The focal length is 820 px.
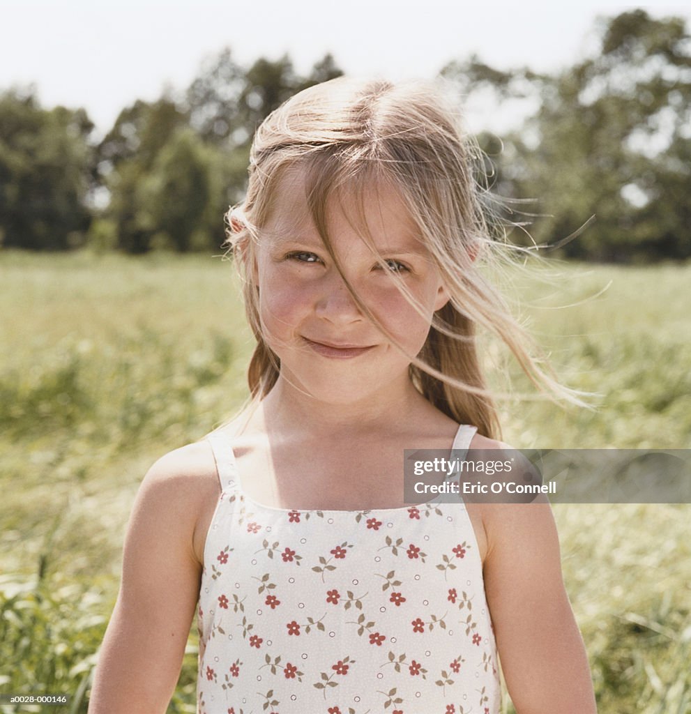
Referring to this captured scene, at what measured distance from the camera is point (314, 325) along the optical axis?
1089 millimetres

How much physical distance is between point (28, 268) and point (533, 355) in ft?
36.4

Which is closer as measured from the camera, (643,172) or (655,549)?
(655,549)

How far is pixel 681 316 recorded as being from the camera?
8.48 m

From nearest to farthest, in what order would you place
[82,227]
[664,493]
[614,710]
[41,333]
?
[614,710] < [664,493] < [41,333] < [82,227]

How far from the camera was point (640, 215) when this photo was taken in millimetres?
29203

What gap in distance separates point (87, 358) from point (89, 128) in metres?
11.8

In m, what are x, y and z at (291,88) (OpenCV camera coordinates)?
(-1.33, -6.57, 19.95)

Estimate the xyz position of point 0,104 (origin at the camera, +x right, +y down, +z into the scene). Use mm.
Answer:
(-5386, -3944, 12734)

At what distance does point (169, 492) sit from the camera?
1123 mm

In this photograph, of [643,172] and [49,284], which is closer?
[49,284]

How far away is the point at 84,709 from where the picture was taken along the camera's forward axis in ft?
5.52

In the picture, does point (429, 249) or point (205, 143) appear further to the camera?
point (205, 143)

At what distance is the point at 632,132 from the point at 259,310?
33003 mm

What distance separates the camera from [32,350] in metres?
5.38

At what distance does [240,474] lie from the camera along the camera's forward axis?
3.79 ft

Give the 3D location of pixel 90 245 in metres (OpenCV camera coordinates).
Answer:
(-4.77, -2.09, 15.24)

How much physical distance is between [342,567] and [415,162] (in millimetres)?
552

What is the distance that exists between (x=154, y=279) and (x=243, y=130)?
13.1 m

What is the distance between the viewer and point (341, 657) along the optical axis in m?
1.05

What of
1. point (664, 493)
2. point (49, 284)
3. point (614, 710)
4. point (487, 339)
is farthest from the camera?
point (49, 284)

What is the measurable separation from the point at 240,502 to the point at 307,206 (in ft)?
1.35

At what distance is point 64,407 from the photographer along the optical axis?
4344 mm
